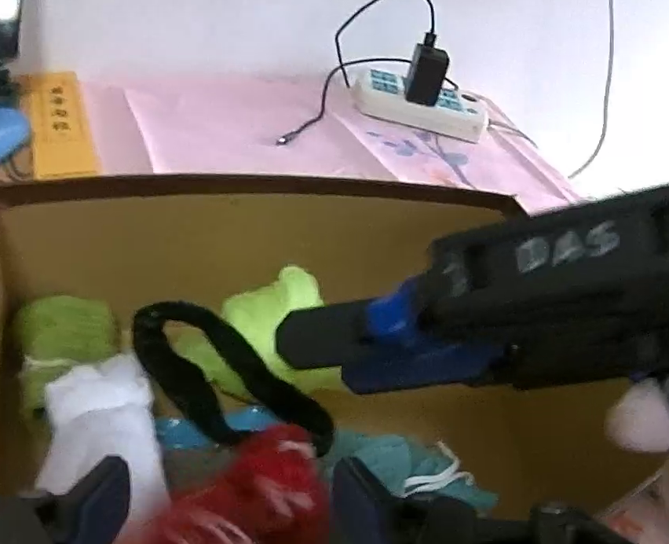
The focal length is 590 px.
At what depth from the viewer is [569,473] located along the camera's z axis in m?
0.323

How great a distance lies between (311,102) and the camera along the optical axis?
0.677 meters

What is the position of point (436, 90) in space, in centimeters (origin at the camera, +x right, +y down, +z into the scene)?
(12.4, -21.5, 66.7)

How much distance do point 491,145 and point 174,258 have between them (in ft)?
1.724

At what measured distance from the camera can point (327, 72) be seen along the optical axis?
2.390 feet

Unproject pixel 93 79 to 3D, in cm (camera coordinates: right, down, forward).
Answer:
(-26.3, -22.4, 59.6)

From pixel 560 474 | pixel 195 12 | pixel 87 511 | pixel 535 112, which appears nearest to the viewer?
pixel 87 511

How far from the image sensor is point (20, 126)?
43.8cm

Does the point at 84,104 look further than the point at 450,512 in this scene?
Yes

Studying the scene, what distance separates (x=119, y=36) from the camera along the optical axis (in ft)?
1.902

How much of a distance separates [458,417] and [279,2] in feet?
1.672

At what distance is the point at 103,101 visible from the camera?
55.7 cm

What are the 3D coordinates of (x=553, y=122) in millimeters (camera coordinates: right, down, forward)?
(396, -270, 974)

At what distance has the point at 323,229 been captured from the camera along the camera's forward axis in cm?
34.2

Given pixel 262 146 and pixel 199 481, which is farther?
pixel 262 146

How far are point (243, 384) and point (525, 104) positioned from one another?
807mm

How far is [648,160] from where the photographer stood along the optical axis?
3.937 ft

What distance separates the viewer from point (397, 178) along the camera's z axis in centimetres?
58.7

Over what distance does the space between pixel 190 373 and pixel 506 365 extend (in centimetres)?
15.3

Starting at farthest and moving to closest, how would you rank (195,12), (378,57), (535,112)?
(535,112) > (378,57) > (195,12)

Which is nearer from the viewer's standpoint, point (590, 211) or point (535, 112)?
point (590, 211)

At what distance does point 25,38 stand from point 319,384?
1.622 feet

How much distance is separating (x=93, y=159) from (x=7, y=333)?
8.66 inches
